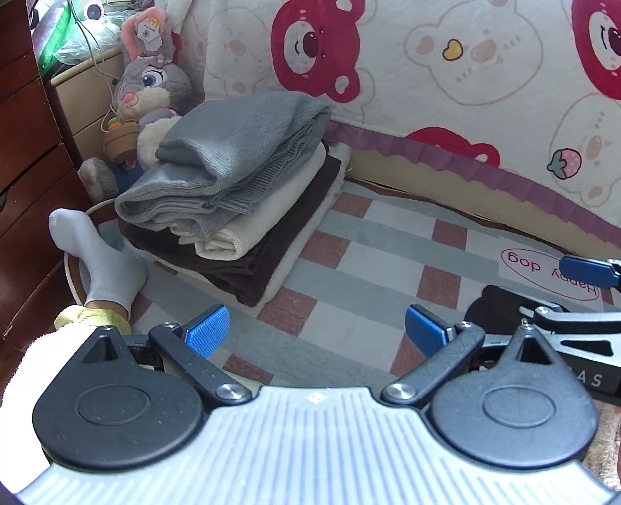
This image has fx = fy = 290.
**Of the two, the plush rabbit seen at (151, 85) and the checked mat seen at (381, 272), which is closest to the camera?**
The checked mat.

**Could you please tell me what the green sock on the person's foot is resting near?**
The sock on the foot is white rather than green, and it is near the stack of folded clothes.

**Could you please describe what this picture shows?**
A gripper with black jaws is held over a checked floor covering, facing a pile of folded clothes beside a bed with a bear-patterned cover, with plush toys and a person's foot to the left.

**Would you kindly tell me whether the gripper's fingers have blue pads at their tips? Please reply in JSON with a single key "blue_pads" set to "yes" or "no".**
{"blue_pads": "yes"}

